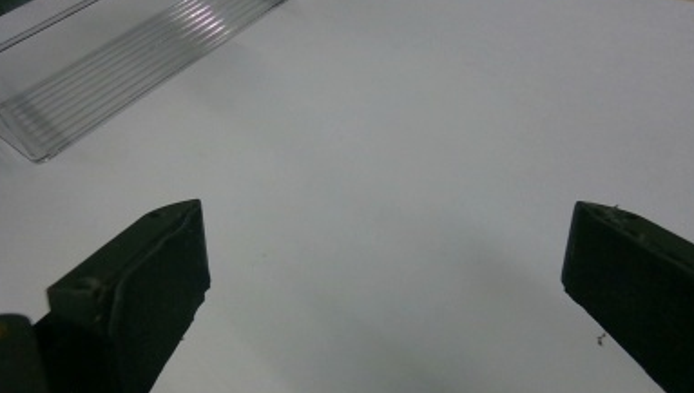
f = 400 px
Q1. Note to self: check how much farther the tray at column 129, row 57 is from the camera than the surface at column 33, row 256. Use inches. Round it. Digits only.
A1. 4

Q2. When you look at this picture and think about how far things are from the camera, which would you say is nearer, the surface at column 283, row 162 or the surface at column 374, row 343?
A2. surface at column 374, row 343

Q3. Check whether the distance from the camera to the surface at column 276, row 334 is below 5 in. Answer yes or no.
A3. No

Q4. Would you say the surface at column 214, row 96 or the surface at column 332, row 140 is farther from the camera?
A4. surface at column 214, row 96

Q5. Checking: how far is the surface at column 607, row 13 from my camera right now? Use inches. Round it. Digits only.
A5. 11

Q6. Using depth, how far is the surface at column 283, row 162 from the tray at column 129, row 57? Use inches. Round it. Digits only.
A6. 8

Q7. How far is the surface at column 276, row 334 located from the surface at column 332, row 140? Use inches. Round it. Digits only.
A7. 5

